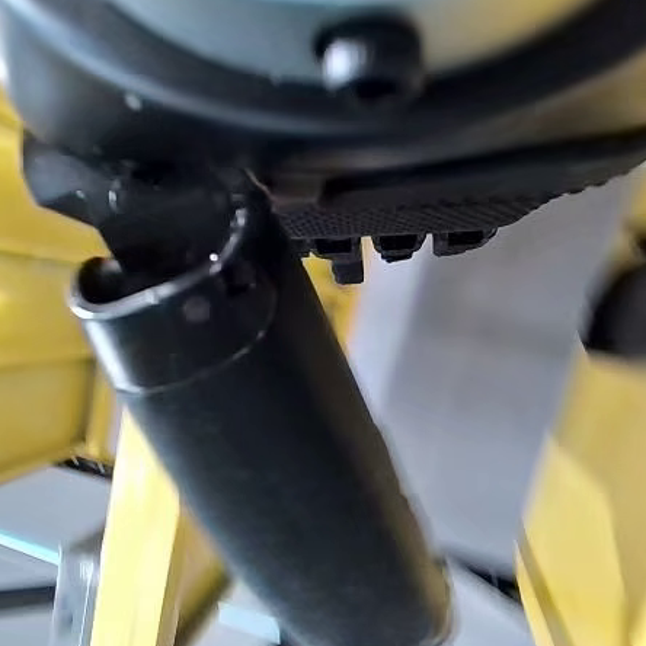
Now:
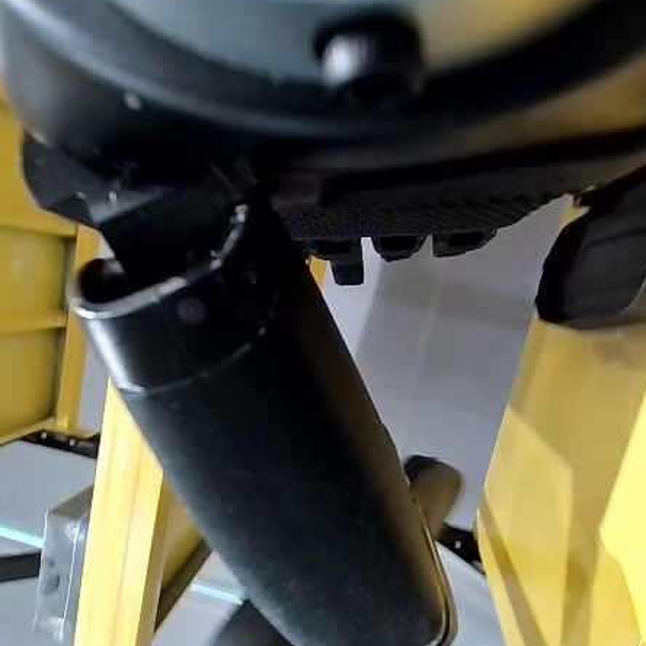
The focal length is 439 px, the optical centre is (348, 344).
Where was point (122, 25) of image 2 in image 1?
on the gripper
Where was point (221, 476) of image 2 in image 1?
on the gripper
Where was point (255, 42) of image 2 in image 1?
on the gripper
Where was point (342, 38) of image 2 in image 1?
on the gripper
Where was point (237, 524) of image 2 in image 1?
on the gripper
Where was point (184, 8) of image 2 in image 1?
on the gripper
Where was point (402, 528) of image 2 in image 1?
on the gripper
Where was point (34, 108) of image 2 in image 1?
on the gripper
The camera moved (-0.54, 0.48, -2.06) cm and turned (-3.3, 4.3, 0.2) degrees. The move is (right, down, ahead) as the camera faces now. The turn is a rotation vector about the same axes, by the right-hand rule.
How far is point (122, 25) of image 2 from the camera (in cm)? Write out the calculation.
Match in image 1: it moves with the camera, so can't triangulate
Depth by eye ~ 4.3 cm
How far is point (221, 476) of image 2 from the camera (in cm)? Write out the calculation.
Match in image 1: it moves with the camera, so can't triangulate
Depth by eye ~ 6.5 cm
